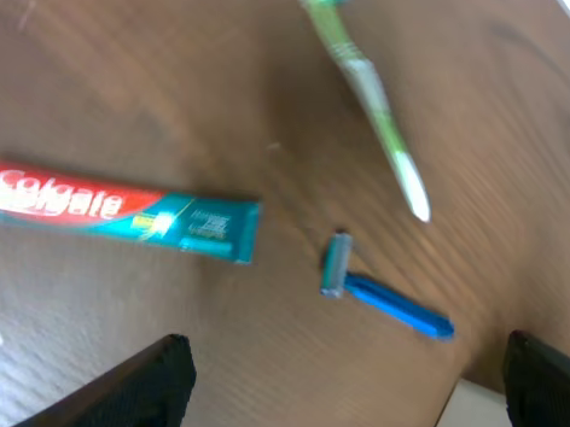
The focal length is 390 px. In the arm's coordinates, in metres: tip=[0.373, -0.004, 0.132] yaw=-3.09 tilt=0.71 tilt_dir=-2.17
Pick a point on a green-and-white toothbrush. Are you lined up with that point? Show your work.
Green-and-white toothbrush: at (355, 64)
Spot straight below the gripper: (220, 293)
Offset right in the image ≈ 0.082 m
Offset up in the image ≈ 0.150 m
Image right, in the arm's axes = (cos(yaw), sin(yaw)) = (cos(-3.09), sin(-3.09)) = (-0.999, -0.052)
Image up, in the arm's axes = (-sin(yaw), cos(yaw)) = (0.052, -0.999)
Move = offset right × image right + offset up × image up = 0.082 × (-0.999, -0.052) + 0.150 × (0.052, -0.999) = (-0.074, -0.154) m
Target = tip + move = (0.373, -0.004) + (-0.074, -0.154) = (0.299, -0.158) m
Distance to move = √((-0.074)² + (-0.154)²) = 0.171 m
Lined up (within 0.02 m)? 0.171 ≥ 0.02, so no
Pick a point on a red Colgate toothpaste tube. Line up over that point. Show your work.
Red Colgate toothpaste tube: at (4, 193)
Spot straight below the gripper: (220, 293)
Offset right in the image ≈ -0.097 m
Offset up in the image ≈ 0.048 m
Image right, in the arm's axes = (cos(yaw), sin(yaw)) = (cos(-3.09), sin(-3.09)) = (-0.999, -0.052)
Image up, in the arm's axes = (-sin(yaw), cos(yaw)) = (0.052, -0.999)
Move = offset right × image right + offset up × image up = -0.097 × (-0.999, -0.052) + 0.048 × (0.052, -0.999) = (0.099, -0.043) m
Target = tip + move = (0.373, -0.004) + (0.099, -0.043) = (0.472, -0.047) m
Distance to move = √(0.099² + (-0.043)²) = 0.108 m
Lined up already (within 0.02 m)? 0.108 ≥ 0.02, so no
